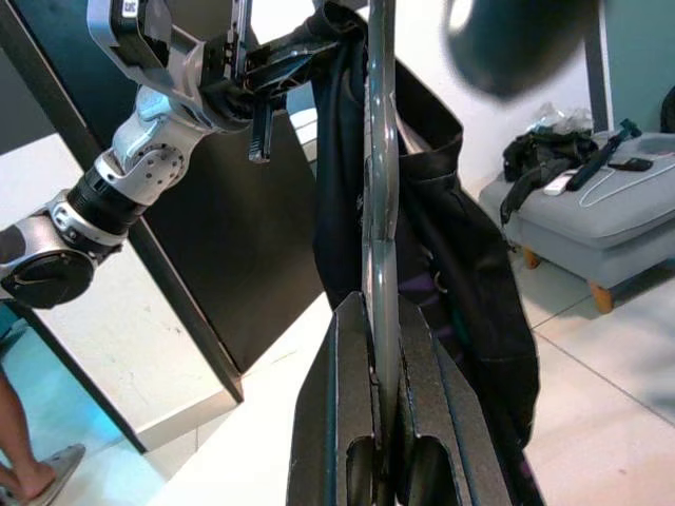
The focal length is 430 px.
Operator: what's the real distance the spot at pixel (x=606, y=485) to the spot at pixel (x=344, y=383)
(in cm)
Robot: Looks like 103.1 centimetres.
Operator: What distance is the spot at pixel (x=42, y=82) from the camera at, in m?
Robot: The camera is 1.003 metres from the spot at pixel (x=42, y=82).
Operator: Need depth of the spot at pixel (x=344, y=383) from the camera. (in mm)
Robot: The spot at pixel (x=344, y=383) sits about 70 millimetres away.
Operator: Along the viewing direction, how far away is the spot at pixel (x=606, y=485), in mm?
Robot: Roughly 833 millimetres.
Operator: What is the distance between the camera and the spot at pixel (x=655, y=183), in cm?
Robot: Close to 98.6 centimetres.
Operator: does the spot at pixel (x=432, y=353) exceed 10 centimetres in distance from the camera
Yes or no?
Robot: No
